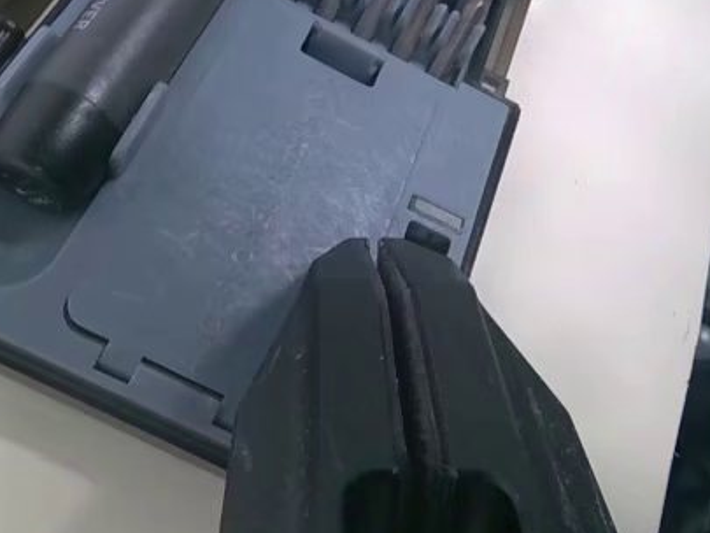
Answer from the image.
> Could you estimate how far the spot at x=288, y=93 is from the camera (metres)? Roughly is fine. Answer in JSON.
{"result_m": 0.11}
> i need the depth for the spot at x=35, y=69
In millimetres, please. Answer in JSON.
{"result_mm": 93}
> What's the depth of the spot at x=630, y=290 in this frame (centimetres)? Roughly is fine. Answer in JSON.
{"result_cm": 15}
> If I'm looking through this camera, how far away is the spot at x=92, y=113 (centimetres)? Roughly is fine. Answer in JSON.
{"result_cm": 9}
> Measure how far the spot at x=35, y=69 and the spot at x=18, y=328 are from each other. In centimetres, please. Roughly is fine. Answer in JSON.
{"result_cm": 4}
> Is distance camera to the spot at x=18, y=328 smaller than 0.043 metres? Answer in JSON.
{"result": false}
